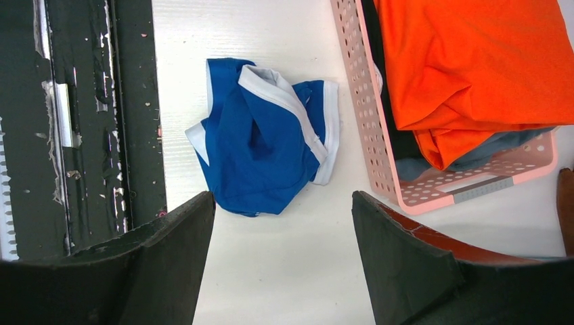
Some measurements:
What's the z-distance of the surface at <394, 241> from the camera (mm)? approx. 92 mm
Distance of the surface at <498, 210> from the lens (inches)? approx. 17.0 in
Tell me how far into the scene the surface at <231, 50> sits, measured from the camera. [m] approx. 0.352 m
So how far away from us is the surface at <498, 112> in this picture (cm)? approx. 30.5 cm
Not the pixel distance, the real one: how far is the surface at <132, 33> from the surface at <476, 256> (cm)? approx. 39.2 cm
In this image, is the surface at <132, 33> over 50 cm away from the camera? no
